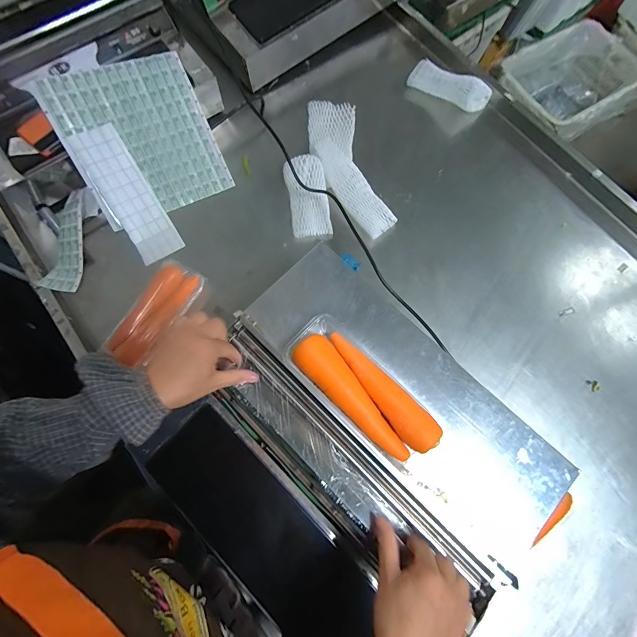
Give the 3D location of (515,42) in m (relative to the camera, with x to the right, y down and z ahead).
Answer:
(0.912, -1.278, 1.542)

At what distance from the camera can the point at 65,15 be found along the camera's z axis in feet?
2.20

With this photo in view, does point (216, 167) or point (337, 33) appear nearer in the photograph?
point (216, 167)

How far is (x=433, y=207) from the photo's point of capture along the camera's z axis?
0.76 m

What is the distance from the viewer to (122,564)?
11.61 inches

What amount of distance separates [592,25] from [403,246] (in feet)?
6.32

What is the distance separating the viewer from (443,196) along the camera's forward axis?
76.6cm

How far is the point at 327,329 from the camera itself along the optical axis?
49.2 cm

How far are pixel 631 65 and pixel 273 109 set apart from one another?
1.86 metres

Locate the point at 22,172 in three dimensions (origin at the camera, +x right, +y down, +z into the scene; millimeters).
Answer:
(-578, -285, 649)

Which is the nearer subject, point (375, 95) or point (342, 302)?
point (342, 302)

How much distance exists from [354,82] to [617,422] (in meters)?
0.95

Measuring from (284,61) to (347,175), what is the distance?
0.36 m

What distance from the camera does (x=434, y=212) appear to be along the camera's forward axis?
755mm

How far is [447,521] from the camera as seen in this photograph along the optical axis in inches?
16.79

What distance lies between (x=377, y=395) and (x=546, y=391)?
0.42m

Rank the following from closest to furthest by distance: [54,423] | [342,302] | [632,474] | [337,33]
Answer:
[54,423] < [342,302] < [632,474] < [337,33]

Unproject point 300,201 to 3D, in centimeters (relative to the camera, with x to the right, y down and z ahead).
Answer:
(-3.8, -25.5, 72.3)

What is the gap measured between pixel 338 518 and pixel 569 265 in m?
0.69

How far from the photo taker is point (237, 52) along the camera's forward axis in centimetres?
75.7

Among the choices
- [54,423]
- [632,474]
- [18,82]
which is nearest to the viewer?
[54,423]

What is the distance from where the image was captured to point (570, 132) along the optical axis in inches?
61.21

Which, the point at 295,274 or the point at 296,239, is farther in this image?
the point at 296,239
